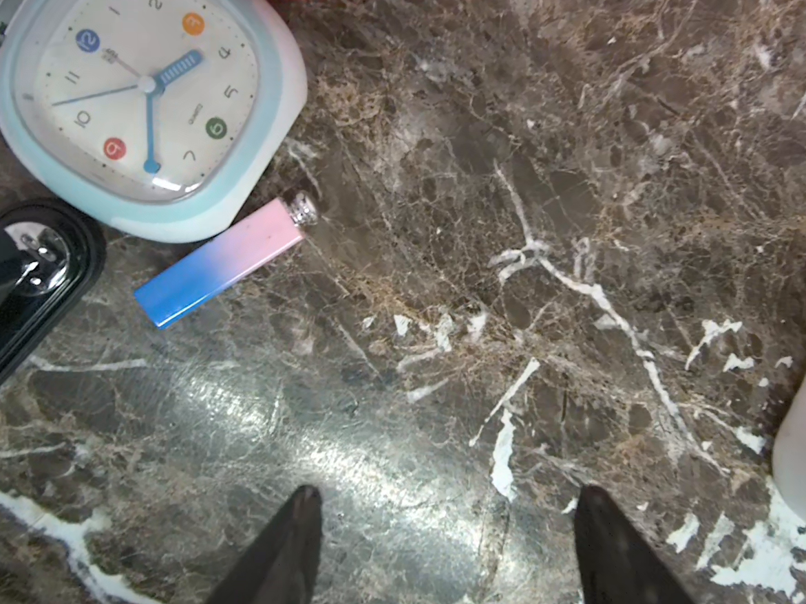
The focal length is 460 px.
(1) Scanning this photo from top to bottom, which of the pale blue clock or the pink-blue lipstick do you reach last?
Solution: The pink-blue lipstick
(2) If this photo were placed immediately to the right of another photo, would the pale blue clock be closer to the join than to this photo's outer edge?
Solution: Yes
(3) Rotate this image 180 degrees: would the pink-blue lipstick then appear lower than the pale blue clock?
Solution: No
